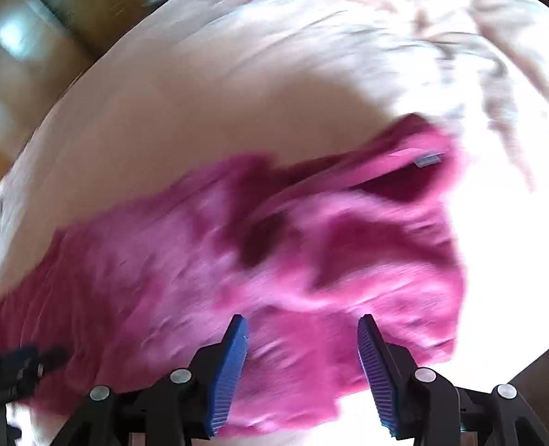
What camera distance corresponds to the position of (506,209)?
0.204 meters

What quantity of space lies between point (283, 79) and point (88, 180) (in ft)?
1.116

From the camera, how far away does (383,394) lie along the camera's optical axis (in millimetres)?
71

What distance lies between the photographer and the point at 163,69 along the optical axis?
1.595ft

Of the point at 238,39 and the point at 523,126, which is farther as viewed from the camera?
the point at 238,39

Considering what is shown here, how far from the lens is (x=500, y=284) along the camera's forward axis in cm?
18.4

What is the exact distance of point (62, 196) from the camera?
425 mm

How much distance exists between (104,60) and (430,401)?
1292 mm

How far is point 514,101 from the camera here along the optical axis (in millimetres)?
236

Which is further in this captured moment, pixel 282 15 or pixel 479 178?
pixel 282 15

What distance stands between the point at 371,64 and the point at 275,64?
127 millimetres

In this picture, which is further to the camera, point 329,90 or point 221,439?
point 329,90

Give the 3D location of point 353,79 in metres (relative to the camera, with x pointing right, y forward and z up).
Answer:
(0.091, 0.301, 0.176)

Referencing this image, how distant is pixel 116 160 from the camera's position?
1.242 feet

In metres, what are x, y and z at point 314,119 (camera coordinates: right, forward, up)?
(0.040, 0.285, 0.110)

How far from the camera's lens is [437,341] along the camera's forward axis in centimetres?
15.8

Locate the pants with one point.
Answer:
(220, 281)

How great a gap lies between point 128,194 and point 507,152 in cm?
45.1
